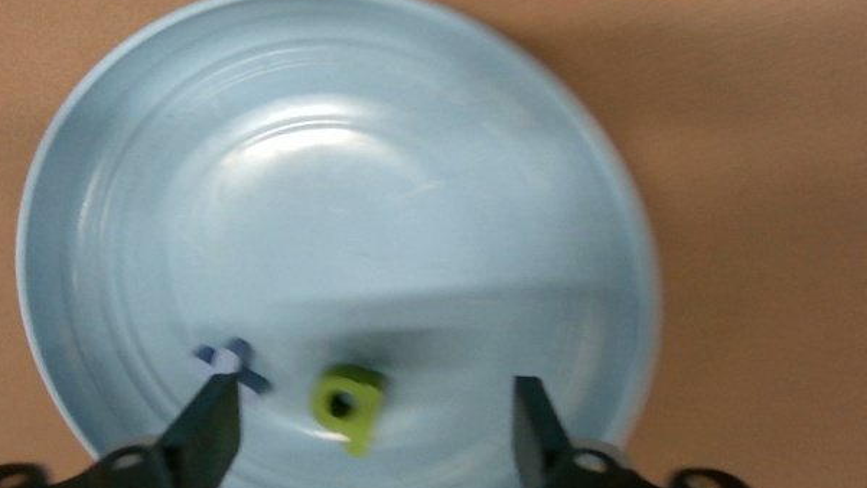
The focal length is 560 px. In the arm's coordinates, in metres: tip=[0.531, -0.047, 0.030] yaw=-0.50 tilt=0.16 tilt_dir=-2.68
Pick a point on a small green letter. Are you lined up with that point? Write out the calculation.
Small green letter: pixel (349, 391)
Going straight down, the gripper lands at: (389, 359)
Gap right in the image ~ -0.013 m
Gap up in the image ~ -0.009 m
Image right, in the arm's axes = (cos(yaw), sin(yaw)) = (cos(-0.50), sin(-0.50)) = (0.878, -0.479)
Image up, in the arm's axes = (-sin(yaw), cos(yaw)) = (0.479, 0.878)
Move = gap right * image right + gap up * image up = -0.013 * (0.878, -0.479) + (-0.009) * (0.479, 0.878) = (-0.016, -0.002) m
New position = tip + move = (0.531, -0.047) + (-0.016, -0.002) = (0.515, -0.049) m
Distance to move = sqrt((-0.016)**2 + (-0.002)**2) = 0.016 m
Lined up (within 0.02 m)? 0.016 < 0.02, so yes
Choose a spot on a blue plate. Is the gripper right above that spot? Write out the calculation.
Blue plate: pixel (329, 175)
Going straight down, the gripper lands at: (389, 359)
Gap right in the image ~ -0.017 m
Gap up in the image ~ 0.067 m
Image right, in the arm's axes = (cos(yaw), sin(yaw)) = (cos(-0.50), sin(-0.50)) = (0.878, -0.479)
Image up, in the arm's axes = (-sin(yaw), cos(yaw)) = (0.479, 0.878)
Move = gap right * image right + gap up * image up = -0.017 * (0.878, -0.479) + 0.067 * (0.479, 0.878) = (0.017, 0.067) m
New position = tip + move = (0.531, -0.047) + (0.017, 0.067) = (0.548, 0.020) m
Distance to move = sqrt(0.017**2 + 0.067**2) = 0.069 m
Lined up (within 0.02 m)? 0.069 >= 0.02, so no
